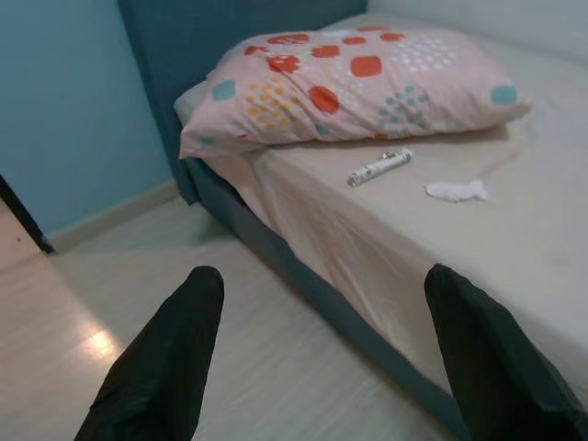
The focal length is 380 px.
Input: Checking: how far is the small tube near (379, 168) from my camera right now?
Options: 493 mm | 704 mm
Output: 704 mm
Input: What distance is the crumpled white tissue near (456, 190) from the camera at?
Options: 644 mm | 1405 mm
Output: 644 mm
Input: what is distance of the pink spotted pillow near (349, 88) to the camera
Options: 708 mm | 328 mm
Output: 708 mm
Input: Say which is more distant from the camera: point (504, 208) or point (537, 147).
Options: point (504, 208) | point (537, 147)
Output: point (537, 147)
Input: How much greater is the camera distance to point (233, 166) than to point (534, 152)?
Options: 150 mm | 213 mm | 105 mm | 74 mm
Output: 213 mm
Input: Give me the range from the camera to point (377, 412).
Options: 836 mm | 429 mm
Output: 836 mm
